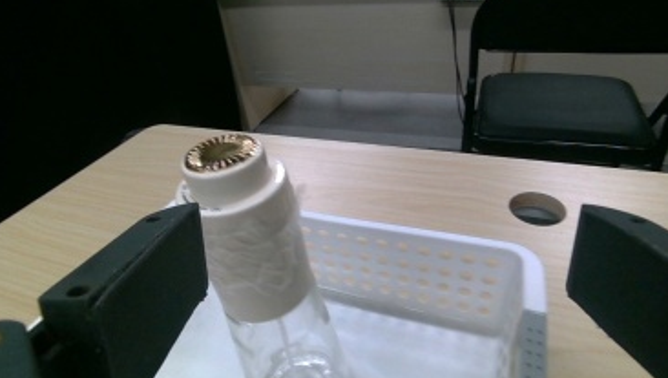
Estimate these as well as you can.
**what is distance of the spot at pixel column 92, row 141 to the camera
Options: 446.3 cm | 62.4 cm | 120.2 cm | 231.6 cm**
120.2 cm

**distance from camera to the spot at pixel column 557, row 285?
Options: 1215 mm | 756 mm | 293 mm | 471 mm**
293 mm

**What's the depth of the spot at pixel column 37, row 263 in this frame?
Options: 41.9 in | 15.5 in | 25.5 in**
15.5 in

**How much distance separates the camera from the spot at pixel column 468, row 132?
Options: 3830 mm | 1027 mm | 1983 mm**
1027 mm

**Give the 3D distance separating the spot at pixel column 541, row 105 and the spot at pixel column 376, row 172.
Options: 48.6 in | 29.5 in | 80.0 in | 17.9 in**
29.5 in

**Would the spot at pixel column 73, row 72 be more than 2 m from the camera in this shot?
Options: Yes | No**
No

